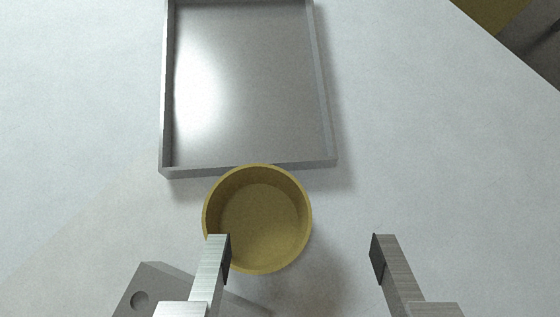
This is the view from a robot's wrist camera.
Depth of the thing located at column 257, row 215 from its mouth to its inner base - 3 in
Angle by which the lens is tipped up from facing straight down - 19 degrees
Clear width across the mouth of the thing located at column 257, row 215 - 5 in
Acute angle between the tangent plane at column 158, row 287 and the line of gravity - 90 degrees
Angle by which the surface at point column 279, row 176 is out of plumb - 2 degrees
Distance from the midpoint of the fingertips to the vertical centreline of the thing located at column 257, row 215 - 2 in
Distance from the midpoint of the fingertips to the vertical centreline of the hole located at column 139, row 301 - 7 in
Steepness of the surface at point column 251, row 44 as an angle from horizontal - 0 degrees
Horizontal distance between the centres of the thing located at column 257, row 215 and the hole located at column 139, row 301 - 6 in
